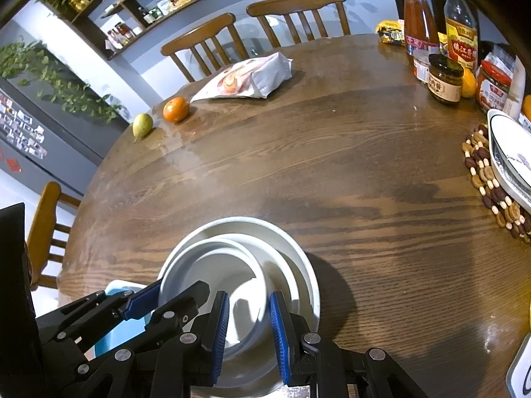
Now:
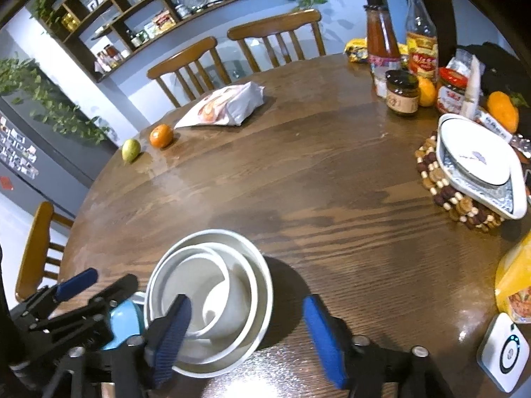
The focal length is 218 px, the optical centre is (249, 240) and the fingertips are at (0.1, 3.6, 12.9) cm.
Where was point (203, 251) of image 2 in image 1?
[228, 245]
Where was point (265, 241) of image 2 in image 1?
[299, 233]
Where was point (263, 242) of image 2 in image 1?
[296, 233]
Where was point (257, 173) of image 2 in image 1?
[288, 150]
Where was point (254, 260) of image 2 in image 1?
[292, 257]
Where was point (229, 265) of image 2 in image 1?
[261, 263]
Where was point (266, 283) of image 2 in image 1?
[309, 286]
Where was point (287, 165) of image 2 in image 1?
[322, 144]
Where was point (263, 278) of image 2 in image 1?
[304, 279]
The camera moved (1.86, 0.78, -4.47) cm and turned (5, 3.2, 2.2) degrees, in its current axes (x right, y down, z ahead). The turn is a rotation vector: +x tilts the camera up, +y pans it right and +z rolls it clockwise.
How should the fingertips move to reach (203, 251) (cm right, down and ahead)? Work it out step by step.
Same point in image 1: (228, 245)
Lens distortion: small
Without the rotation = (228, 245) rotated by (-5, -3.2, -2.2) degrees = (216, 265)
Shift in y = 265 − 251 = 14 px
Pixels from centre = 265 − 240 = 25 px
Depth = (focal length × move down − pixels from centre × move ahead) / shift = (218 × 0.78 − 25 × (-4.47)) / 14 = (170.04 − (-111.75)) / 14 = 281.79 / 14 = 20.1 cm
Right of the camera = (x − centre x) × depth / focal length = (203 − 249) × 20.1 / 218 = -4.2 cm
Down from the camera = (y − centre y) × depth / focal length = (251 − 240) × 20.1 / 218 = 1.0 cm
Offset = (right, down, depth) − fingertips = (-4.2, 1.0, 20.1) − (0.1, 3.6, 12.9) = (-4.3, -2.6, 7.2) cm
Between the fingers? no
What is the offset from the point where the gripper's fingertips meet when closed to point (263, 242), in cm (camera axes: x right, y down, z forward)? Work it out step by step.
Same point in image 1: (296, 233)
Lens distortion: too large to triangulate
Depth by eye ≈ 25.6 cm
Right of the camera = (x − centre x) × depth / focal length = (263 − 249) × 25.6 / 218 = 1.6 cm
Down from the camera = (y − centre y) × depth / focal length = (242 − 240) × 25.6 / 218 = 0.2 cm
Offset = (right, down, depth) − fingertips = (1.6, 0.2, 25.6) − (0.1, 3.6, 12.9) = (1.5, -3.4, 12.7) cm
Between the fingers? no
